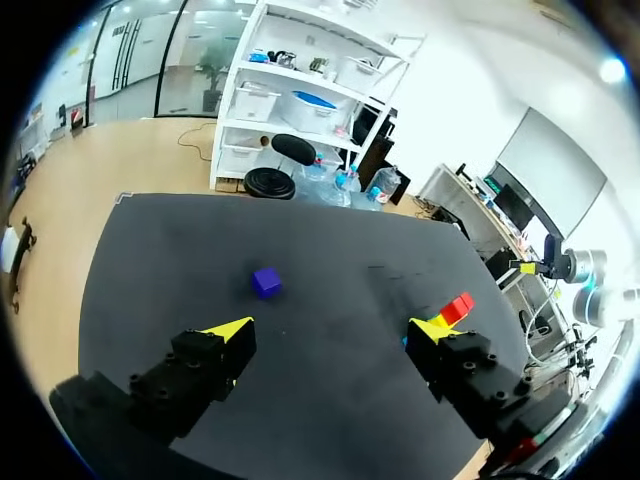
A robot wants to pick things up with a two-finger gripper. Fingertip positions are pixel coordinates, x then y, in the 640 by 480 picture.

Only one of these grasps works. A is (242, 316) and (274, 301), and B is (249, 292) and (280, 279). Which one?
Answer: B

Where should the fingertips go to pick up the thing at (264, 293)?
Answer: [[252, 304], [276, 269]]

